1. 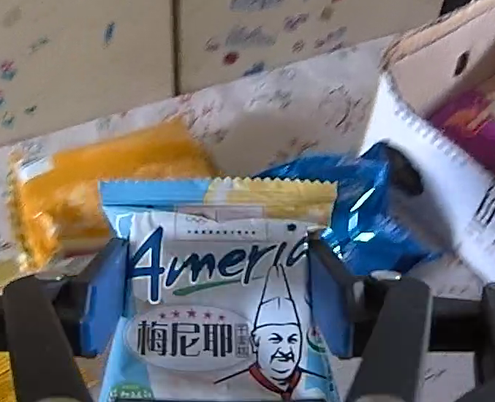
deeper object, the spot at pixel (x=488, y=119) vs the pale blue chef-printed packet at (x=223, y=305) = spot at pixel (x=488, y=119)
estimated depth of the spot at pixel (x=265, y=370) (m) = 0.136
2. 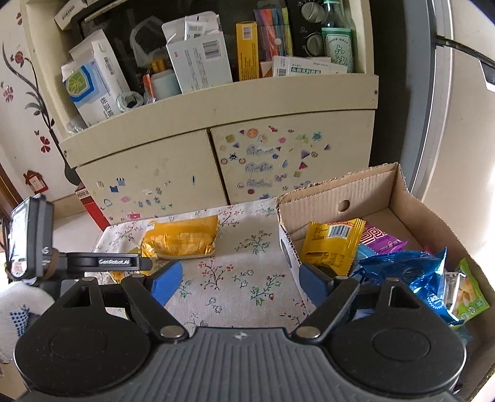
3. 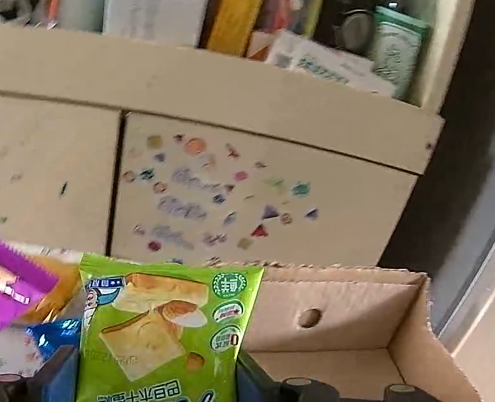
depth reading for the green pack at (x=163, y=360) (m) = 0.119
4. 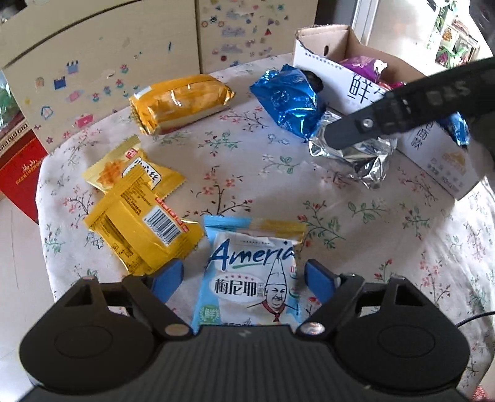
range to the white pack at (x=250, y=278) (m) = 0.137
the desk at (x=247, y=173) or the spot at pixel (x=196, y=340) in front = spot at pixel (x=196, y=340)
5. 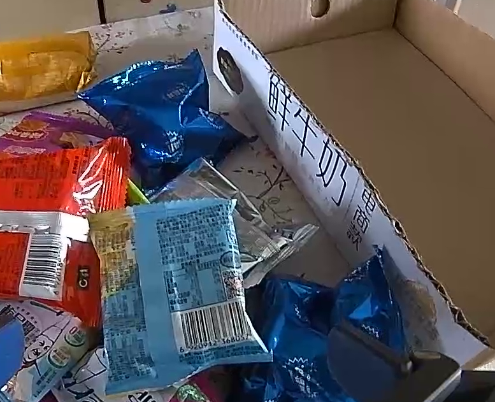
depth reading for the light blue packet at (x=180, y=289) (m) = 0.194
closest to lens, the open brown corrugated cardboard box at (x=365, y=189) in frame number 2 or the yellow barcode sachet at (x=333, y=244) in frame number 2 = yellow barcode sachet
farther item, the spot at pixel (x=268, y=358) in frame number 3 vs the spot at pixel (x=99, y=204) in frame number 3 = spot at pixel (x=99, y=204) in frame number 3
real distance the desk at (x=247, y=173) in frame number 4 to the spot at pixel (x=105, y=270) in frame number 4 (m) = 0.149
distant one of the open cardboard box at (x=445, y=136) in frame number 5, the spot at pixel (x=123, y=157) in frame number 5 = open cardboard box at (x=445, y=136) in frame number 5
